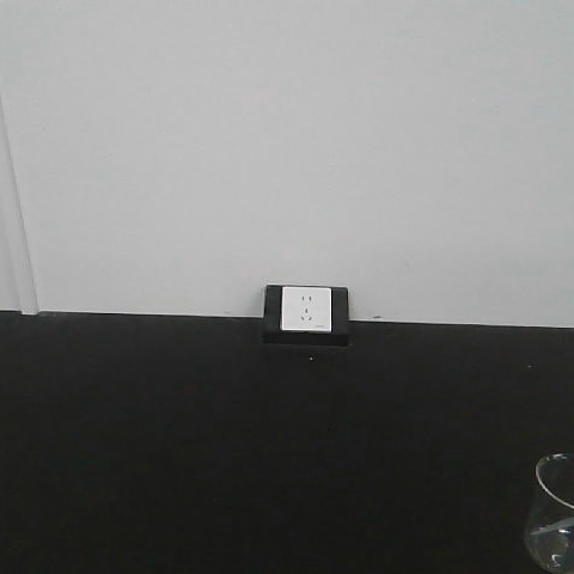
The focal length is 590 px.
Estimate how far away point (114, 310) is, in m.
1.087
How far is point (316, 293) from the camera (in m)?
1.026
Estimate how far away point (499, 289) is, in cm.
104.2
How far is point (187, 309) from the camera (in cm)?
108.2
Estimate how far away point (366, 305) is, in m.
1.057
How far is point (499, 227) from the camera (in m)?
0.994
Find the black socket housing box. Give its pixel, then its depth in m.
(294, 316), 0.998 m
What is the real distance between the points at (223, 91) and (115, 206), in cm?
26.8
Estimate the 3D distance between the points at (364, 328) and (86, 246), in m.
0.515
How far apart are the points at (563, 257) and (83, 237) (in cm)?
83.2
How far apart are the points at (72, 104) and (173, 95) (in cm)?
16.8
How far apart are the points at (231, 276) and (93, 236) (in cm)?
25.1
